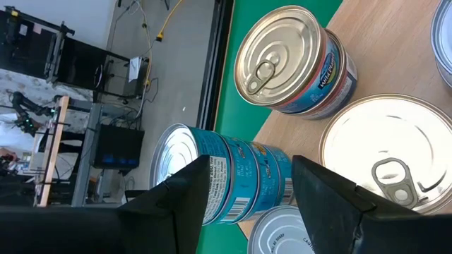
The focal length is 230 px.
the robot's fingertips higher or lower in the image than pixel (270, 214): higher
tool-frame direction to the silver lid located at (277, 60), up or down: up
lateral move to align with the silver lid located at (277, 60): 29 millimeters right
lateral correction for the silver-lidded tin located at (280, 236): right
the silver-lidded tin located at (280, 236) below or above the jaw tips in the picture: below
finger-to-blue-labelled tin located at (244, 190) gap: 84 millimeters
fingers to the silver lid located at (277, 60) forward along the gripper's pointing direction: 93 millimeters
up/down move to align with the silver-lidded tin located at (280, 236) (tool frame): 87 millimeters down
